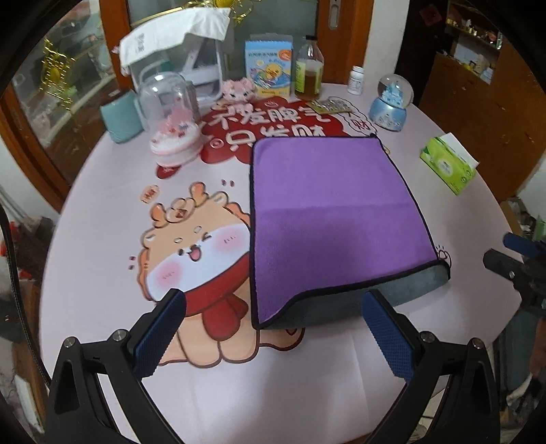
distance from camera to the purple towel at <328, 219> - 0.291 m
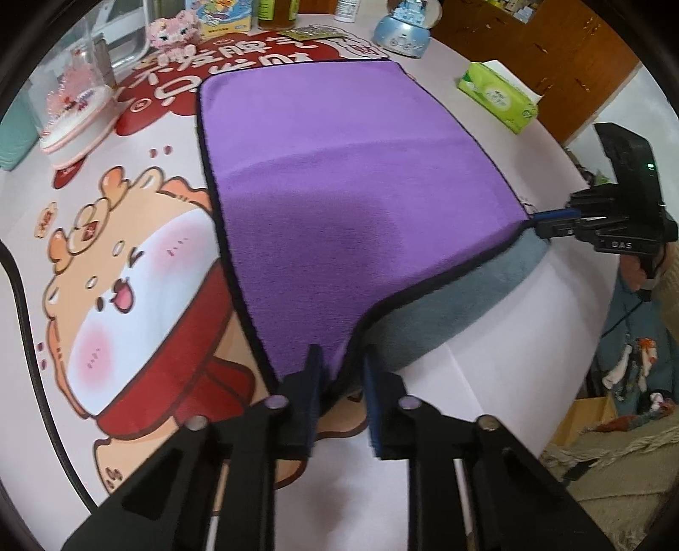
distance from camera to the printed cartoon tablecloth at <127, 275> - 0.129 m
